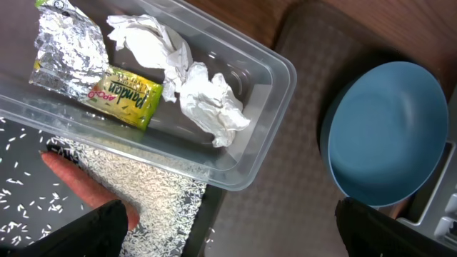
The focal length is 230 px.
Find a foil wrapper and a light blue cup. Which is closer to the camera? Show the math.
Foil wrapper: at (70, 66), depth ≈ 23.9 cm
Light blue cup: at (384, 131), depth ≈ 36.5 cm
Depths: 23.9 < 36.5
Closer: foil wrapper
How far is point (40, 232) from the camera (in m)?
0.27
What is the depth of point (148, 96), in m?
0.27
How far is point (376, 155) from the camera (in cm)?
36.9
